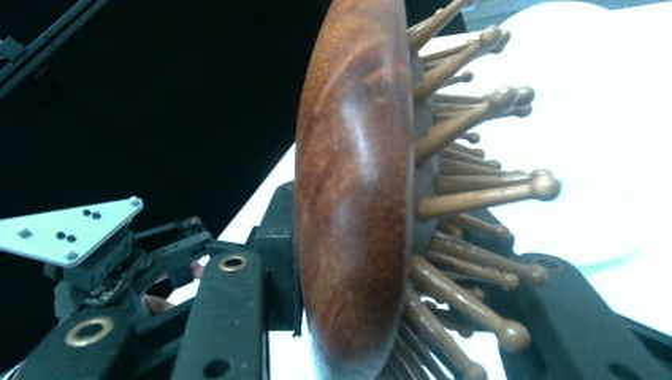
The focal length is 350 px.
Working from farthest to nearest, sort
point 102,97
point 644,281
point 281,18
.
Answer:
point 281,18 → point 102,97 → point 644,281

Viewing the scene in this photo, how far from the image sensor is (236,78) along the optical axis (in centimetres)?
115.7

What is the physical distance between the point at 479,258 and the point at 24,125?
1.16 m

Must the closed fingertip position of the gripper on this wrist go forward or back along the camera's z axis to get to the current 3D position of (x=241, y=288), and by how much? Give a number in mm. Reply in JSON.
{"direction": "back", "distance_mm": 48}

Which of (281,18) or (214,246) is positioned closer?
(214,246)

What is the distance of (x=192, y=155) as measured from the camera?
1.14 m

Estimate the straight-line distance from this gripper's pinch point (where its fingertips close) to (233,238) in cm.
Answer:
43.4

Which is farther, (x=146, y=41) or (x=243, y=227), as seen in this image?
(x=146, y=41)

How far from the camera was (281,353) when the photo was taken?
0.34m

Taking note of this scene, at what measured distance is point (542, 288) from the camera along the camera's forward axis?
0.212 feet

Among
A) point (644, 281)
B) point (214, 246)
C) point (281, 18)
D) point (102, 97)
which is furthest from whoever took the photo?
point (281, 18)

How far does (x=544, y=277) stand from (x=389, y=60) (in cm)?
5.0

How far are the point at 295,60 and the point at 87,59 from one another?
0.64m

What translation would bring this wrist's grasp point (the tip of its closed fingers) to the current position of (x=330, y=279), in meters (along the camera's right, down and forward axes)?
(-0.010, 0.008, -0.056)

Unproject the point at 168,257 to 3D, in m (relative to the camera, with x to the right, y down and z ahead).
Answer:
(-0.137, 0.056, 0.282)

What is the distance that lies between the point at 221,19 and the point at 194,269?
1.01 meters

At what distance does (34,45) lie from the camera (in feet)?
2.75

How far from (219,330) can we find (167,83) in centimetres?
115.1

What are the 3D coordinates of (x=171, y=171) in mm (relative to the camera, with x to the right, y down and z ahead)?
(-531, -58, 1116)

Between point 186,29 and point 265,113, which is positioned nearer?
point 186,29

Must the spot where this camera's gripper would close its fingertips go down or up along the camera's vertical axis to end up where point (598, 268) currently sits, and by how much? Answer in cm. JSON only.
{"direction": "down", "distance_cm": 4.5}

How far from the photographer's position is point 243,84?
117.5 cm

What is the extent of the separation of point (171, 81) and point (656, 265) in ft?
3.76

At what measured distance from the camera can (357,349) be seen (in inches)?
2.33

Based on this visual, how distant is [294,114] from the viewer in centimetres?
131.9

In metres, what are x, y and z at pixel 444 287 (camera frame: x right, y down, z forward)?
(0.019, 0.017, 0.060)

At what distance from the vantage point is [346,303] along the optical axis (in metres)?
0.06
